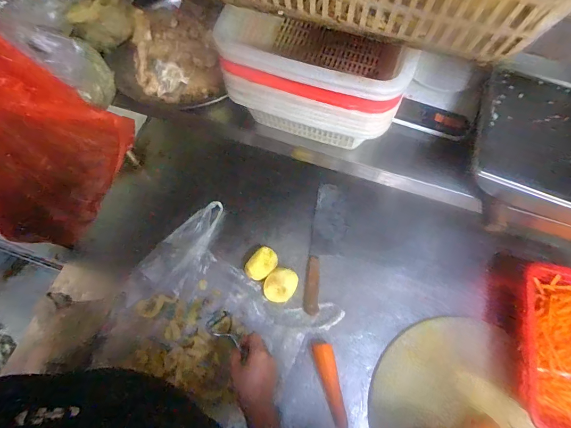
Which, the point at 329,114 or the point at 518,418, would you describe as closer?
the point at 329,114

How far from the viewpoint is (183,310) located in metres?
0.691

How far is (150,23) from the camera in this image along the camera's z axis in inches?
21.29

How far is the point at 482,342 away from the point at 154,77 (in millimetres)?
765

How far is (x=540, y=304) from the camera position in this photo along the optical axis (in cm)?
64.7

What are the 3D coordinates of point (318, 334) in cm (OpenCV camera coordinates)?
(6.7, 24.3, 69.2)

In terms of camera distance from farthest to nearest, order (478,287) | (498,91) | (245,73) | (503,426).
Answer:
(478,287), (503,426), (498,91), (245,73)

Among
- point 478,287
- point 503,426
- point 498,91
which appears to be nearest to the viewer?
point 498,91

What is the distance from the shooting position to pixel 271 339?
67.8cm

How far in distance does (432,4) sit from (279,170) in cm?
60.2

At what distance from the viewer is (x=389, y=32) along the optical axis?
0.733 feet

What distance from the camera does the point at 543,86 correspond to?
55.5 cm

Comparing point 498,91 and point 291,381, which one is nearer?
point 498,91

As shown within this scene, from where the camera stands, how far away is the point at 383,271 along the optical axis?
743 mm

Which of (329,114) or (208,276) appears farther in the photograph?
(208,276)

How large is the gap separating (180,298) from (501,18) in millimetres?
670

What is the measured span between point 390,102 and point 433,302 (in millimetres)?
493

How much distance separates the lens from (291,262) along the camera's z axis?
74.5cm

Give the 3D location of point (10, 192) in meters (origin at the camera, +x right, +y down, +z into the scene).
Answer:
(-0.324, -0.025, 0.400)

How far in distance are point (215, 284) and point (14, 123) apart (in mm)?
443

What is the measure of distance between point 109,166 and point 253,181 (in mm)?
355

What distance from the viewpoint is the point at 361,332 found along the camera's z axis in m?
0.702

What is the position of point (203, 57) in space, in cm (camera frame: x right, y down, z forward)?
(-12.9, -24.3, 53.2)
